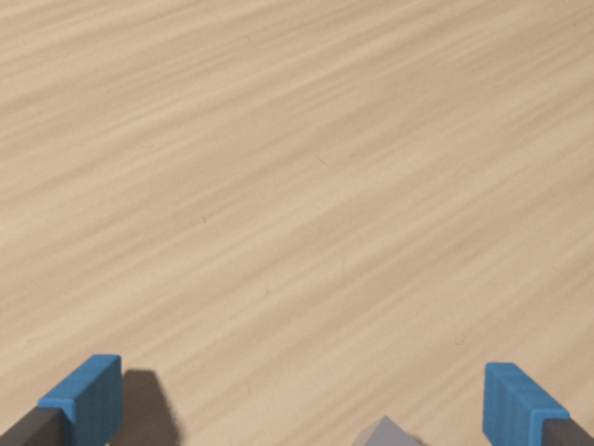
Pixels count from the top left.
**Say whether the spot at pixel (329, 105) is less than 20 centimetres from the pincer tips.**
Yes

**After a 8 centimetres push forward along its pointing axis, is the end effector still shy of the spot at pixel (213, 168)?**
No

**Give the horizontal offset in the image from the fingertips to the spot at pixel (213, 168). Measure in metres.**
Best guess: 0.028 metres to the left.

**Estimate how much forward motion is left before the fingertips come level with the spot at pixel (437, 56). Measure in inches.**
The spot at pixel (437, 56) is 3.4 inches ahead.

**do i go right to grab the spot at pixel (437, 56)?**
Yes

